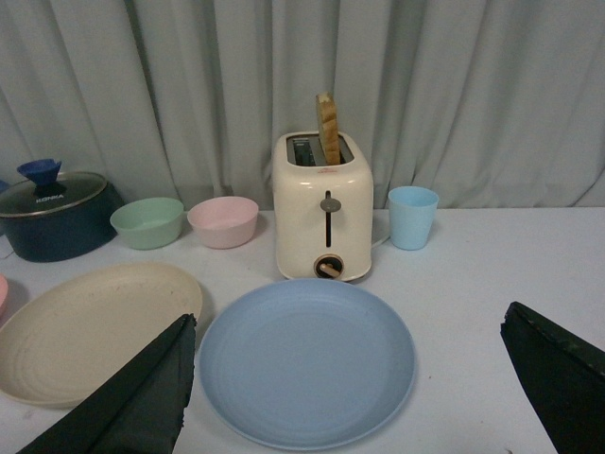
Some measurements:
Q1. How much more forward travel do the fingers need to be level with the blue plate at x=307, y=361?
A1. 206 mm

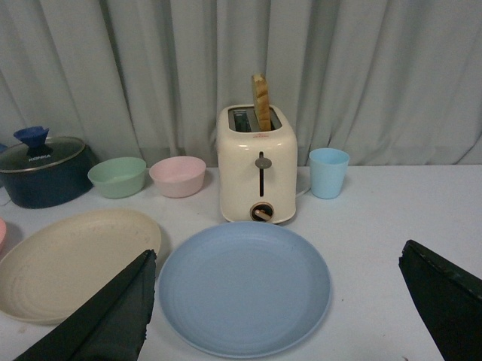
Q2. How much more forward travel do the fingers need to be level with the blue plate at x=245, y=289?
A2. 202 mm

